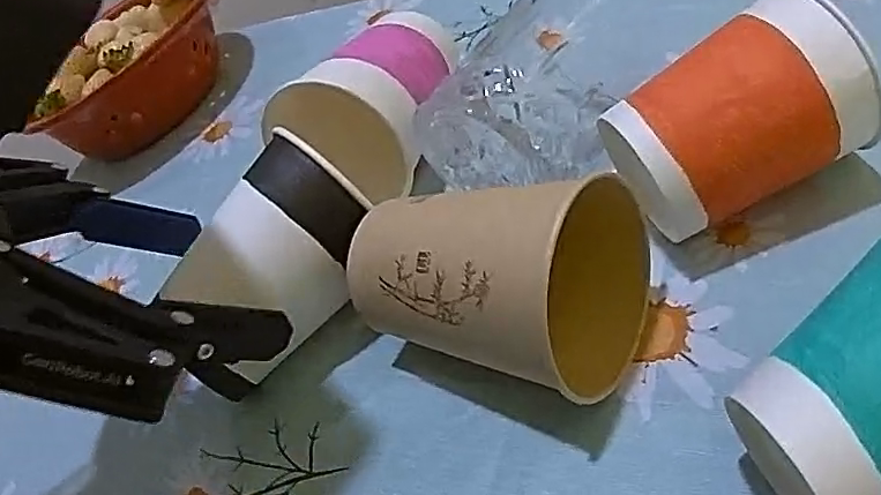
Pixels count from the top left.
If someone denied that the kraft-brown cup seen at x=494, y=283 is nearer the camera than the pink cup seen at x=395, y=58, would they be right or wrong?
wrong
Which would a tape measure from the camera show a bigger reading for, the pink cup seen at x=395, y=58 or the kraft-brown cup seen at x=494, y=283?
the pink cup
